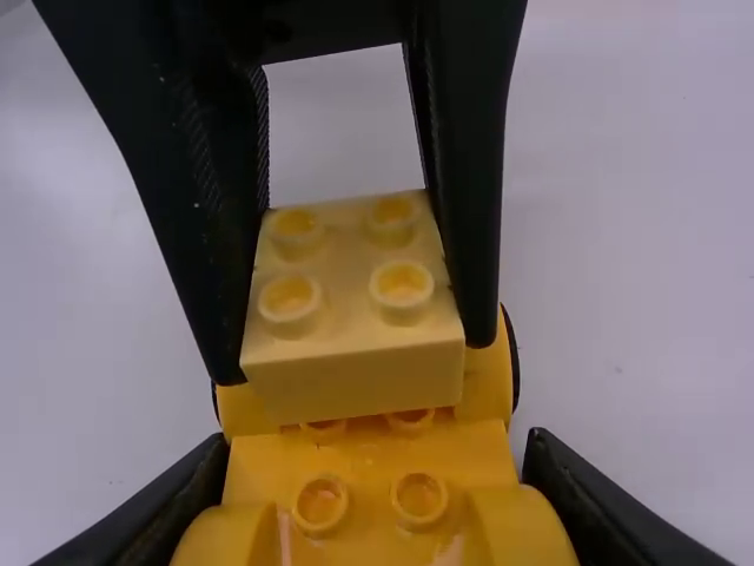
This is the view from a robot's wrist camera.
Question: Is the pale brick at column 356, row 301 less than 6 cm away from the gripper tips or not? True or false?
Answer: true

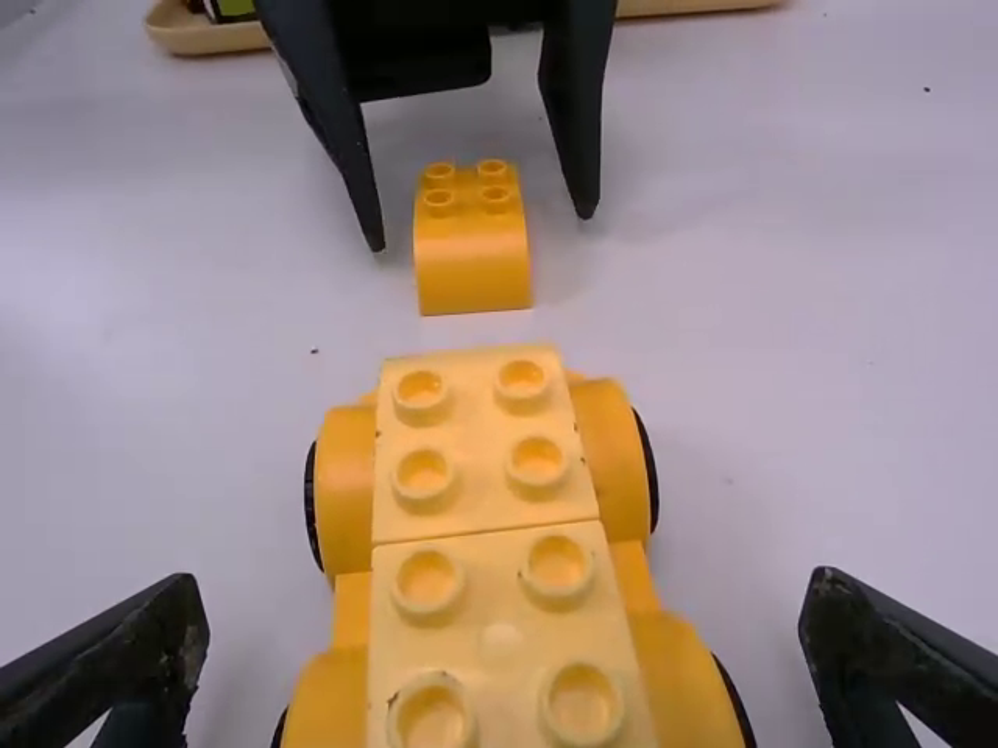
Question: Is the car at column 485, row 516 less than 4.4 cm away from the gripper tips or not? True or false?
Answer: true

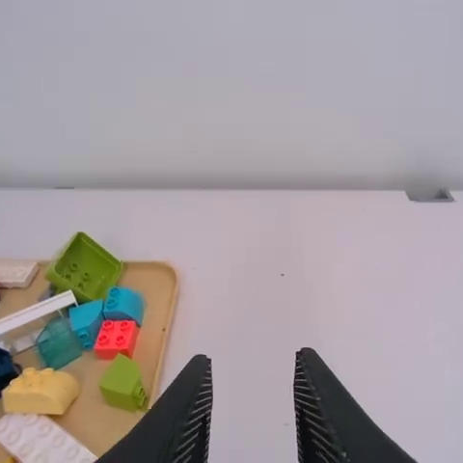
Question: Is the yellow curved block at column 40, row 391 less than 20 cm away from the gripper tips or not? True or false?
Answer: false

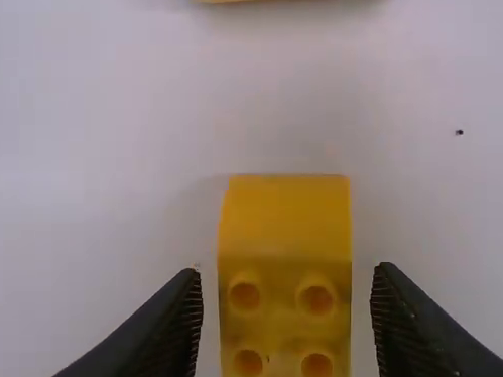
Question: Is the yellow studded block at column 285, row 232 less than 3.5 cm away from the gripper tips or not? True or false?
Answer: true

